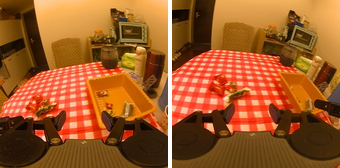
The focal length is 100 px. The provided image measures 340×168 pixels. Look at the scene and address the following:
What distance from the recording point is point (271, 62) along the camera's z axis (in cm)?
71.1

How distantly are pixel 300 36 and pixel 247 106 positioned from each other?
1.370 meters

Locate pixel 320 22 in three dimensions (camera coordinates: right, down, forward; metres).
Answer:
(1.051, -0.959, 1.036)

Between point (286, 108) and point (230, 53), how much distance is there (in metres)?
0.556

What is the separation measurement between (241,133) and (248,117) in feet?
0.909

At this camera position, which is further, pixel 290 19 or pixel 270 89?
pixel 290 19

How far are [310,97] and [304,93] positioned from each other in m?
0.046

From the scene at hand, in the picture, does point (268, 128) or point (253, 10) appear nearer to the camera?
point (268, 128)

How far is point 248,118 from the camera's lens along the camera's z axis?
32.3 cm

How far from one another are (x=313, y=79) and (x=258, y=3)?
51.09 inches

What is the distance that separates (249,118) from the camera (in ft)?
1.050

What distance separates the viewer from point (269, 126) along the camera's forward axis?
12.23 inches

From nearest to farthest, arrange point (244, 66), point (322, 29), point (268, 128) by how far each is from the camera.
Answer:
1. point (268, 128)
2. point (244, 66)
3. point (322, 29)

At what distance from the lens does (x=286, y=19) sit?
1265 millimetres

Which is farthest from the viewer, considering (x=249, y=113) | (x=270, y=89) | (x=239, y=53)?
(x=239, y=53)

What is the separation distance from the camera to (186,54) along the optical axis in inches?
78.37

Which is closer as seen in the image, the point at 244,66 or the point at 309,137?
the point at 309,137

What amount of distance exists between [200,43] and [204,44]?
7.63 inches

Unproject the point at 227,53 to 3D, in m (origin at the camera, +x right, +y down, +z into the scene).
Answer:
(-0.213, -0.233, 0.687)

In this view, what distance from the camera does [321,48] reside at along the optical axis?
1.153 metres

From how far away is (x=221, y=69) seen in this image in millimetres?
506

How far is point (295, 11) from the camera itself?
1.180m

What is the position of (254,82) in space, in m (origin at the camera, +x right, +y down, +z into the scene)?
(-0.006, -0.009, 0.484)
